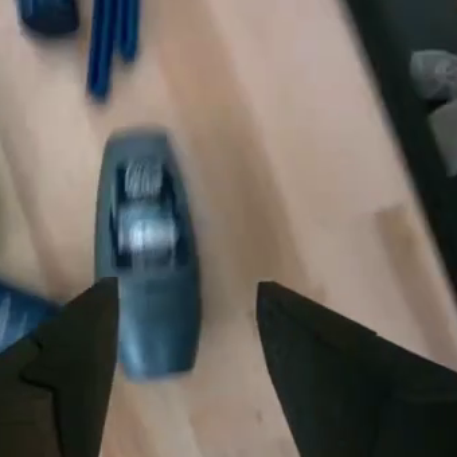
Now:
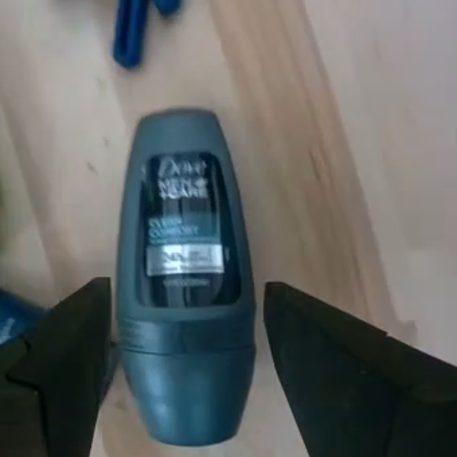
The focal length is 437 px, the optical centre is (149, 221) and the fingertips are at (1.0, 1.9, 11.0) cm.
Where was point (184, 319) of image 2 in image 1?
[148, 280]
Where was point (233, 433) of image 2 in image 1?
[190, 365]
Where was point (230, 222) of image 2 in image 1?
[179, 213]
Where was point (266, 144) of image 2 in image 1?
[204, 157]
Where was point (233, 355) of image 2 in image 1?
[185, 305]
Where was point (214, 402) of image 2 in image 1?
[173, 341]
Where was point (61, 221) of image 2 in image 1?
[47, 221]
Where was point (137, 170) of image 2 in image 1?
[108, 178]
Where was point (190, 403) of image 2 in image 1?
[154, 343]
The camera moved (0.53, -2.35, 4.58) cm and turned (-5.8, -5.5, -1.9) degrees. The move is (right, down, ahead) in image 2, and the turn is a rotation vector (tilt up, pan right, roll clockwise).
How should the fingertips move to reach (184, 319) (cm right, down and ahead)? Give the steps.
In image 1: (148, 280)
Lens distortion: small
Without the rotation = (148, 280) rotated by (5.8, 5.5, 1.9) degrees = (189, 236)
Disparity in y = 236 − 319 = -83 px
Pixels from centre = 236 − 221 = 15 px
Depth = (focal length × move down − pixels from centre × move ahead) / disparity = (437 × (-2.35) − 15 × 4.58) / (-83) = (-1026.95 − 68.7) / (-83) = -1095.65 / (-83) = 13.2 cm
Right of the camera = (x − centre x) × depth / focal length = (184 − 149) × 13.2 / 437 = 1.1 cm
Down from the camera = (y − centre y) × depth / focal length = (319 − 221) × 13.2 / 437 = 3.0 cm
From the fingertips = (right, down, depth) − fingertips = (1.1, 3.0, 13.2) − (1.0, 1.9, 11.0) = (0.1, 1.1, 2.2) cm
If I closed now, would that point be between the fingertips? no
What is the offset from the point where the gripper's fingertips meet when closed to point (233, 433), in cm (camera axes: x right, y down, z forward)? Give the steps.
In image 1: (190, 365)
Lens distortion: small
Without the rotation = (190, 365) rotated by (5.8, 5.5, 1.9) degrees = (227, 321)
Disparity in y = 321 − 433 = -112 px
Pixels from centre = 321 − 221 = 100 px
Depth = (focal length × move down − pixels from centre × move ahead) / disparity = (437 × (-2.35) − 100 × 4.58) / (-112) = (-1026.95 − 458) / (-112) = -1484.95 / (-112) = 13.3 cm
Right of the camera = (x − centre x) × depth / focal length = (233 − 149) × 13.3 / 437 = 2.6 cm
Down from the camera = (y − centre y) × depth / focal length = (433 − 221) × 13.3 / 437 = 6.5 cm
From the fingertips = (right, down, depth) − fingertips = (2.6, 6.5, 13.3) − (1.0, 1.9, 11.0) = (1.6, 4.6, 2.3) cm
If I closed now, would that point be between the fingertips? no
